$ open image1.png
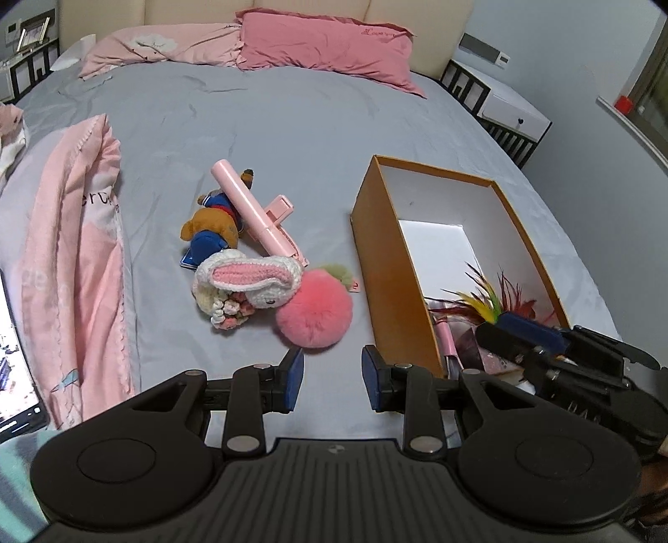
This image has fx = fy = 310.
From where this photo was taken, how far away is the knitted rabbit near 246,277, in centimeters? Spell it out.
twenty-eight centimetres

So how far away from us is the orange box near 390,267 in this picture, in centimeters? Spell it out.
thirty-four centimetres

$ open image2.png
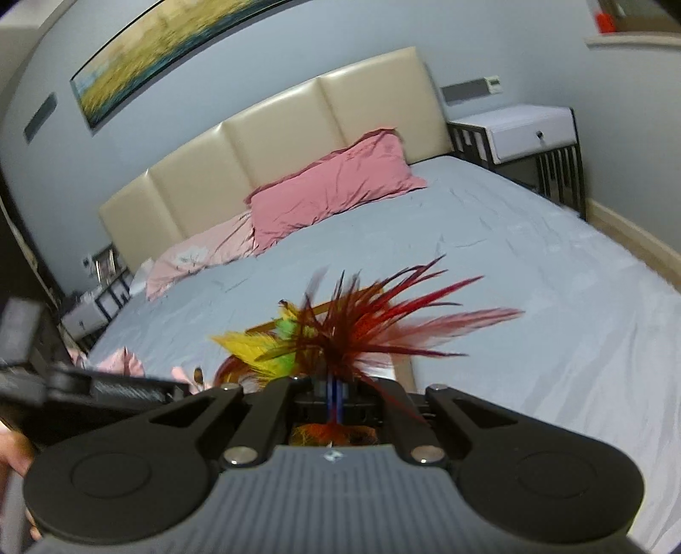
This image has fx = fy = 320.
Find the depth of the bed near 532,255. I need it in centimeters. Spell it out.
fifty-two centimetres

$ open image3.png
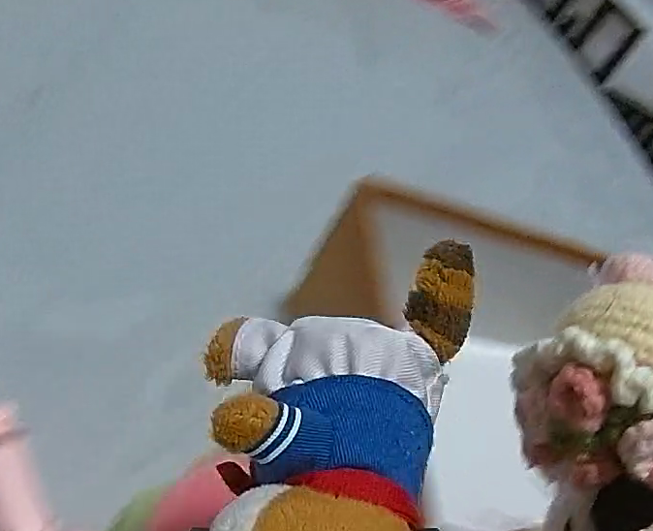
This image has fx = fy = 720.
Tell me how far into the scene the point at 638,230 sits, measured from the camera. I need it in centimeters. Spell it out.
eighty-four centimetres

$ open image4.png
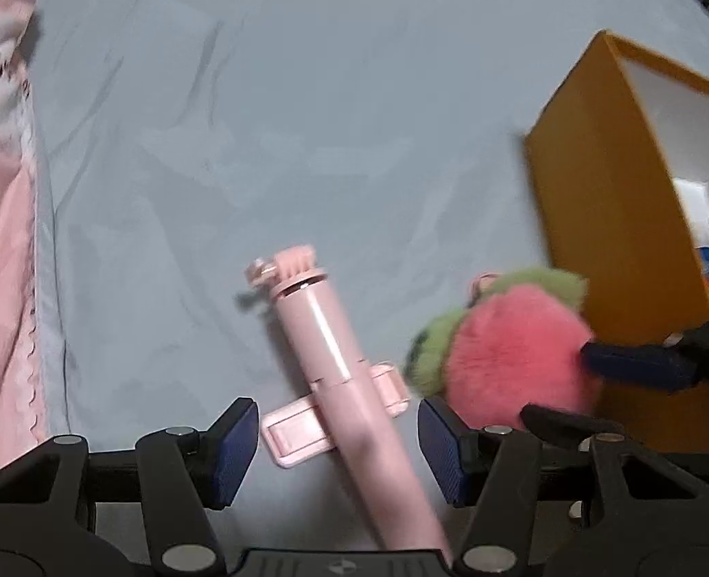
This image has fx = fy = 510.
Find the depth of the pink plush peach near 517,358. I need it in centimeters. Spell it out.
twenty-three centimetres

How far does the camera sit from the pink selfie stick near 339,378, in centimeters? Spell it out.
twenty-three centimetres

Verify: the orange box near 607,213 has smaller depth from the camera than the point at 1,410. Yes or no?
no

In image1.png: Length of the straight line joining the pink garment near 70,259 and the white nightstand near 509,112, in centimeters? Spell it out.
one hundred forty-six centimetres

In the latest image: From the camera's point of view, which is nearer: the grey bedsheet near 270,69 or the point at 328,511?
the point at 328,511

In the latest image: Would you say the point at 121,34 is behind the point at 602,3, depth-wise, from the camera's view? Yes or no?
no

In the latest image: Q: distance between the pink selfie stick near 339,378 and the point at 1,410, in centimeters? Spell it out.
sixteen centimetres

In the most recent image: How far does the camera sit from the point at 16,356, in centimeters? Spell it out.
twenty-one centimetres

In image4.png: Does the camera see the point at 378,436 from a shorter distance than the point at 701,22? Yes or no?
yes

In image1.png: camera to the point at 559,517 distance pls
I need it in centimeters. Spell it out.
four centimetres

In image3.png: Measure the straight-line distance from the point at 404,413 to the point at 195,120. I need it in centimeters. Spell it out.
forty-five centimetres

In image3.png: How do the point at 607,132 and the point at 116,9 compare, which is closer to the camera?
the point at 116,9

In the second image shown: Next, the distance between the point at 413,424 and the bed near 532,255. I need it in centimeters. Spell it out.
fifty-eight centimetres

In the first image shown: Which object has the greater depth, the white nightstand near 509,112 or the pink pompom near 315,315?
the white nightstand

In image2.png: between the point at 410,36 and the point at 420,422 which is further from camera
the point at 410,36

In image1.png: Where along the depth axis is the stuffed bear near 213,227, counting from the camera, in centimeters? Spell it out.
thirty-four centimetres

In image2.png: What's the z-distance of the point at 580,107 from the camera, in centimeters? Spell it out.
ninety centimetres

